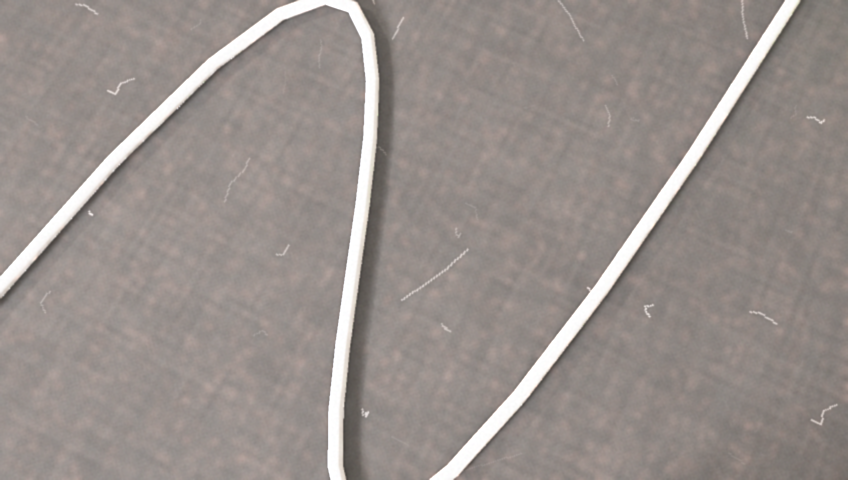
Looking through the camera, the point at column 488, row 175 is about 13 inches away.
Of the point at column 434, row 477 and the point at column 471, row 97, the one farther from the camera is the point at column 471, row 97.
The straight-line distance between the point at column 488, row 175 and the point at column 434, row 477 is 4 inches.
